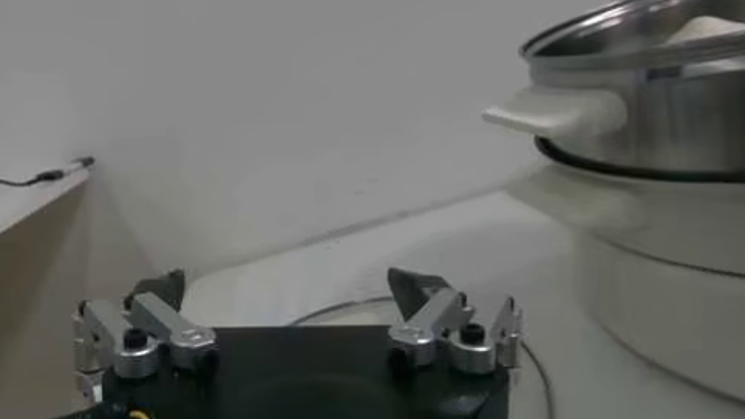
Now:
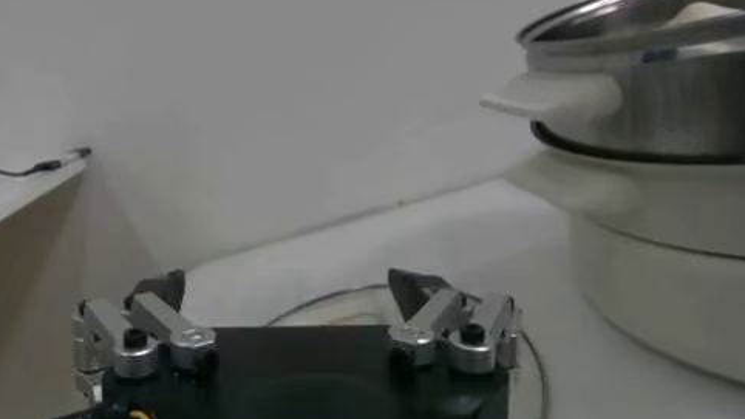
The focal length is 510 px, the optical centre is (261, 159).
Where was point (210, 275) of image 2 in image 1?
[212, 287]
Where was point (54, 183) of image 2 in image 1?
[57, 193]
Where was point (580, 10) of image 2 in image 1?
[584, 23]
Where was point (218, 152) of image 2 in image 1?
[221, 162]
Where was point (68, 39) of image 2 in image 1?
[72, 49]
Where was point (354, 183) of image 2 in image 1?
[357, 193]
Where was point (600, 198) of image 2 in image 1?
[605, 215]
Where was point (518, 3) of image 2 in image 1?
[521, 15]
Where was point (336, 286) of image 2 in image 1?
[338, 298]
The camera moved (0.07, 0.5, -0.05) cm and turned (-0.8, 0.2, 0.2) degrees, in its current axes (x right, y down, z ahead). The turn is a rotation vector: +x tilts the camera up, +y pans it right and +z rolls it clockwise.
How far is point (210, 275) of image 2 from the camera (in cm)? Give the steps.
Same point in image 1: (212, 287)
Lens distortion: small
Corrected for the turn = (212, 287) rotated by (0.8, -0.2, -0.2) degrees = (211, 280)
Parallax in y = 280 - 275 = 5 px, too small to triangulate
Depth ≈ 70.5 cm
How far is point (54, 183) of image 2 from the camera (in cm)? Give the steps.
Same point in image 1: (57, 193)
Lens distortion: small
Corrected for the turn = (57, 193) rotated by (0.8, -0.2, -0.2) degrees = (55, 187)
Parallax in y = 187 - 183 = 4 px, too small to triangulate
Depth ≈ 66.0 cm
